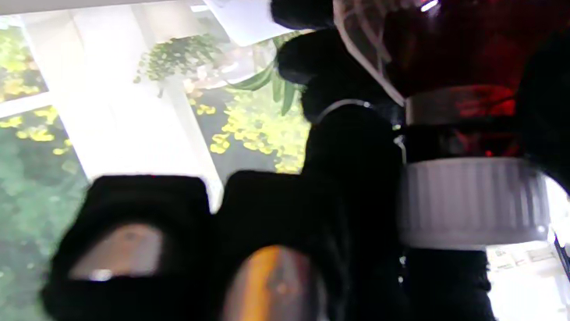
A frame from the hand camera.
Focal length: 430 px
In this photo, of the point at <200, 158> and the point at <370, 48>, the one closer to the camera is the point at <370, 48>.
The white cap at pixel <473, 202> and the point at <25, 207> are 0.419 meters apart.
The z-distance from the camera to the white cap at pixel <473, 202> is 0.076 meters.
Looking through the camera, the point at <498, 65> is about 0.082 meters away.
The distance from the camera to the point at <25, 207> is 0.400 meters.
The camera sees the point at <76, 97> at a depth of 0.438 meters.
